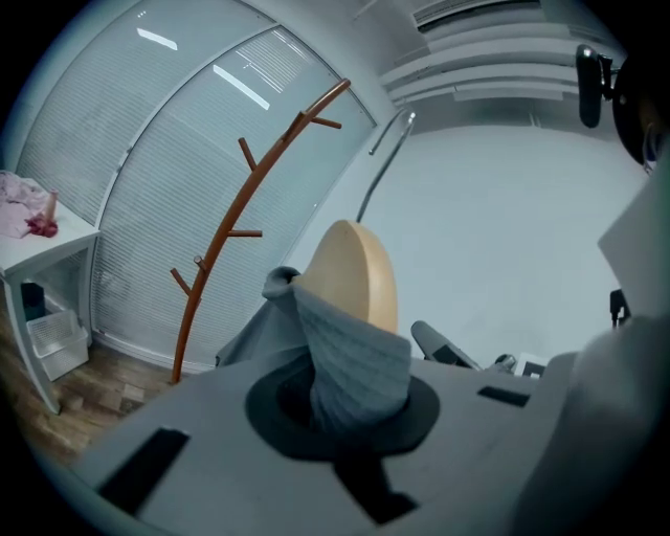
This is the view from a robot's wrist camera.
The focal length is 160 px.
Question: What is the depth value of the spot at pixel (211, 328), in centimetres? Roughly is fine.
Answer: 79

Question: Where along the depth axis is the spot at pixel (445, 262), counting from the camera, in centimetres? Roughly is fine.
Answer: 66

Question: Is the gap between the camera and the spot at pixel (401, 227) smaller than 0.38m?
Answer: No.

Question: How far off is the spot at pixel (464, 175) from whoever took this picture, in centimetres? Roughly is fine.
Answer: 74

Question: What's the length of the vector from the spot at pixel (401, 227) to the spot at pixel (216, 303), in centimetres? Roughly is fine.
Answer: 118

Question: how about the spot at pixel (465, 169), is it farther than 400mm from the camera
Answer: Yes.

